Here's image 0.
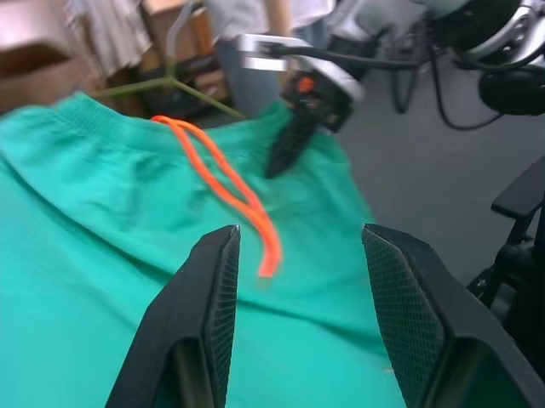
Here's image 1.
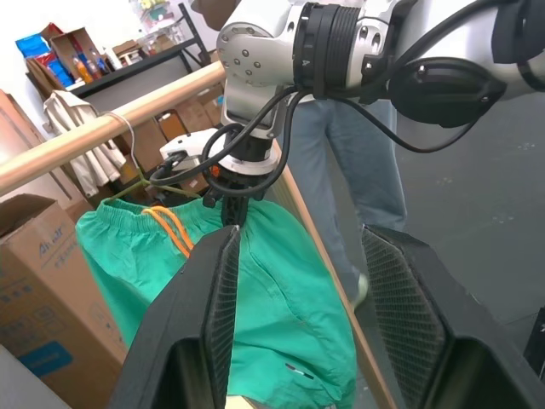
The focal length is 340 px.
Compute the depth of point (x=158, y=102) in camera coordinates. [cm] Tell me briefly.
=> About 37.6 cm from the camera.
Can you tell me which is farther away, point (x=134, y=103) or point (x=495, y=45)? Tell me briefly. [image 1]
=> Point (x=134, y=103) is deeper.
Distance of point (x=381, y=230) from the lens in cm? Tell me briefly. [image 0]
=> I'd say 9.5 cm.
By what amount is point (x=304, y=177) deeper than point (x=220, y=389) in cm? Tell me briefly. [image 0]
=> Something like 25.6 cm.
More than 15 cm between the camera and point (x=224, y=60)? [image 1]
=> yes
